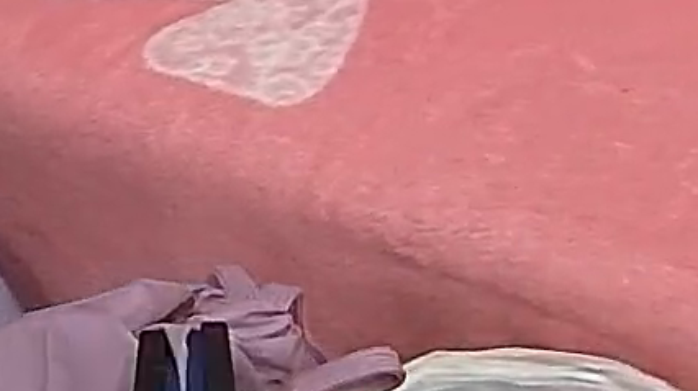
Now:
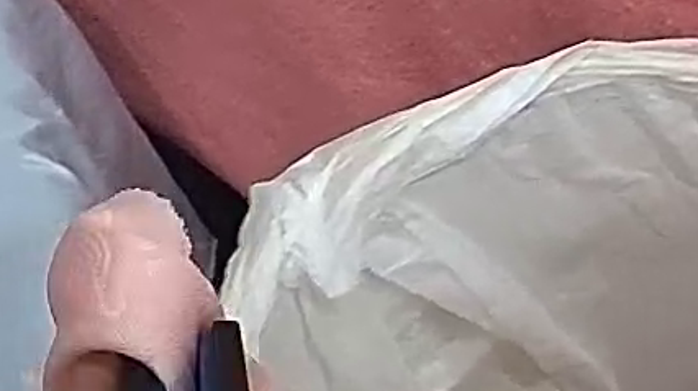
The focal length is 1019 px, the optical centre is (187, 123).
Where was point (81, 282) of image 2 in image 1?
out of view
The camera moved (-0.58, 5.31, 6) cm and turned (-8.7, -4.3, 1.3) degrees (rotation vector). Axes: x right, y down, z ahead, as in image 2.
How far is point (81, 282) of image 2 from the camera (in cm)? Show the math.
In image 1: out of view, so can't triangulate
Depth by eye ≈ 12.8 cm
